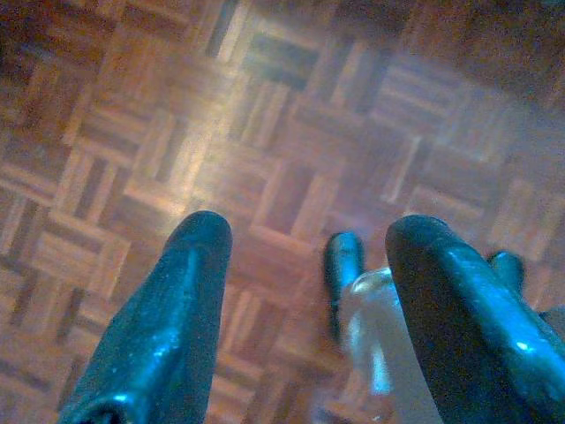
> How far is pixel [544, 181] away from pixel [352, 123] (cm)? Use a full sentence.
The 3D distance between pixel [544, 181] and pixel [352, 123] comes to 35.9 centimeters.
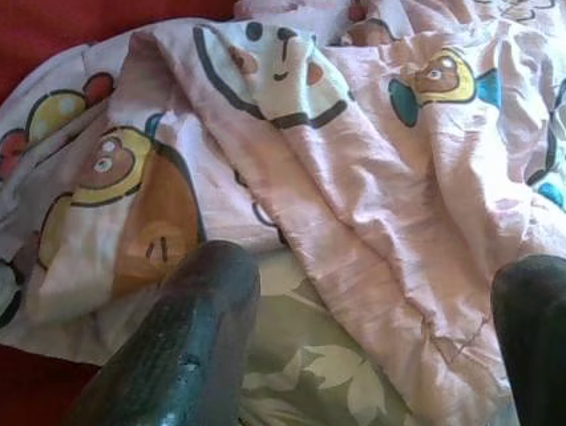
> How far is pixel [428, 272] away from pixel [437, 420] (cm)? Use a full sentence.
The 3D distance between pixel [428, 272] and pixel [437, 420] comes to 10.3 centimeters.
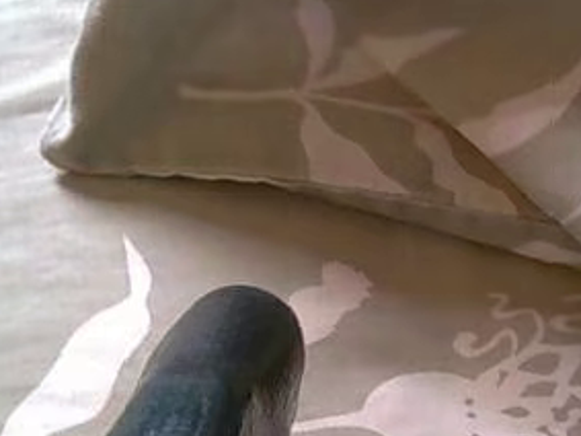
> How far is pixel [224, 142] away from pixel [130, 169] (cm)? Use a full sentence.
The 3D distance between pixel [224, 142] and pixel [130, 169] comes to 2.8 centimeters.
